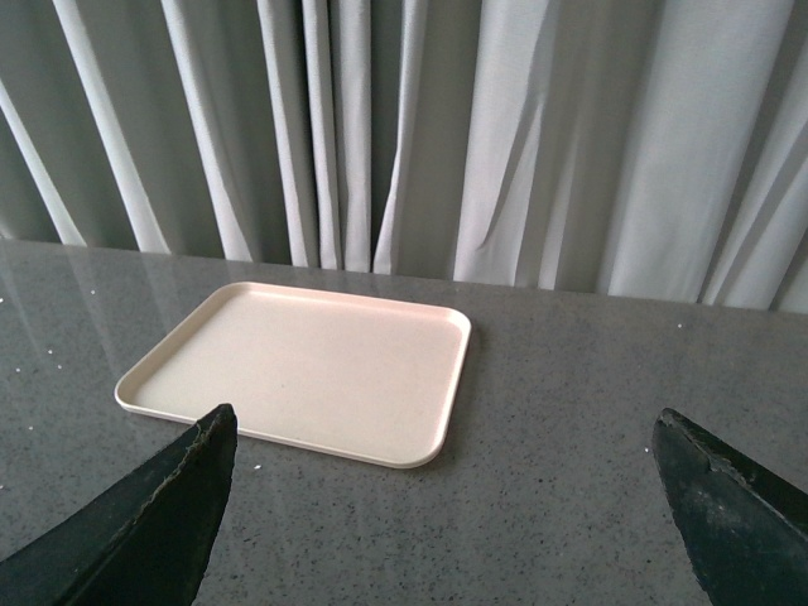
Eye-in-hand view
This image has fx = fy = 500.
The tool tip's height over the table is 0.239 m.
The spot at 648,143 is 0.188 m above the table.
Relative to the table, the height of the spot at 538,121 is 0.210 m.
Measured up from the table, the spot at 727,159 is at 0.181 m.
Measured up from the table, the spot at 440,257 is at 0.026 m.
